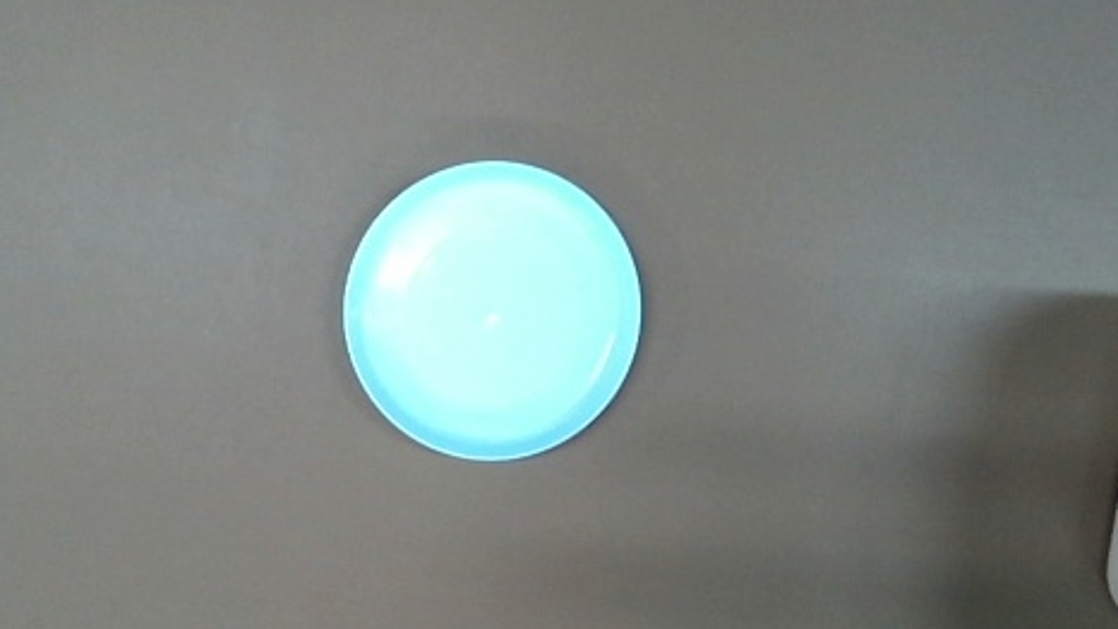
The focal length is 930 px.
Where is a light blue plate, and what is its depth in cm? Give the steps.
Pixel: (495, 291)
Edges: (491, 162), (491, 459)
Span in the image = 459 − 162 = 297 px
Real span ≈ 18.6 cm
Depth = focal length × real span ÷ span in the image = 930 × 18.6 ÷ 297 = 58.2 cm
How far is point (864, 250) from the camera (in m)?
0.577
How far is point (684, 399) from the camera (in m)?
0.597
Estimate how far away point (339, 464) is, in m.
0.619
